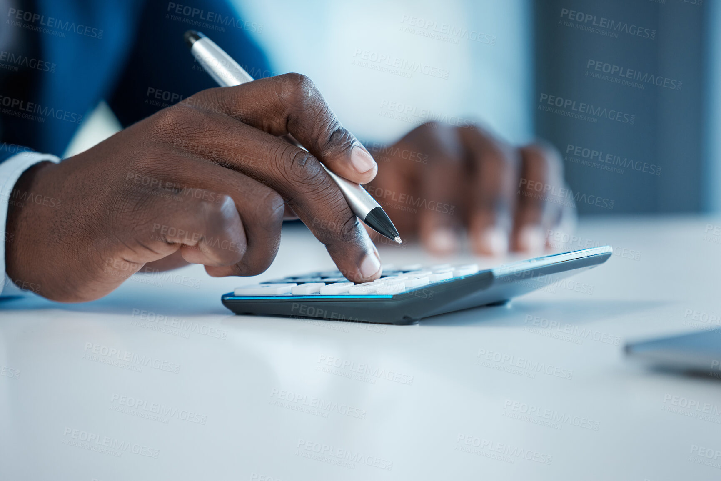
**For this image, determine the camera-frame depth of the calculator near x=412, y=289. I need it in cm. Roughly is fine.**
22

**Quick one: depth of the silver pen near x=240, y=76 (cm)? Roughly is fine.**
29

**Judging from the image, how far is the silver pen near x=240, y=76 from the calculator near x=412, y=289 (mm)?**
135

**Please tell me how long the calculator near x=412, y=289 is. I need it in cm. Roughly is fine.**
14

